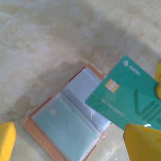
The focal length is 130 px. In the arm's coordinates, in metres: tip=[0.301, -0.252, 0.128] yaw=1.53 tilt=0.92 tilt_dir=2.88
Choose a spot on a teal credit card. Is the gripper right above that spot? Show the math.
Teal credit card: pixel (131, 97)
Going straight down, the gripper lands at: (48, 135)
Offset right in the image ≈ 0.057 m
Offset up in the image ≈ 0.028 m
Image right, in the arm's axes = (cos(yaw), sin(yaw)) = (cos(1.53), sin(1.53)) = (0.041, 0.999)
Image up, in the arm's axes = (-sin(yaw), cos(yaw)) = (-0.999, 0.041)
Move = offset right · image right + offset up · image up = 0.057 · (0.041, 0.999) + 0.028 · (-0.999, 0.041) = (-0.026, 0.058) m
New position = tip + move = (0.301, -0.252) + (-0.026, 0.058) = (0.275, -0.194) m
Distance to move = √((-0.026)² + 0.058²) = 0.064 m
Lined up (within 0.02 m)? 0.064 ≥ 0.02, so no
